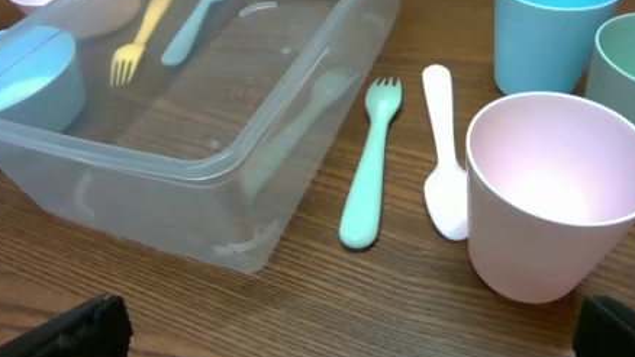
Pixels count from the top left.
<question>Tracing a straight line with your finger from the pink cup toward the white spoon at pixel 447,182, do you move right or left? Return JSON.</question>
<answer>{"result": "left"}</answer>
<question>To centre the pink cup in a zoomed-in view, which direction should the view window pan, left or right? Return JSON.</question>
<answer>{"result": "right"}</answer>
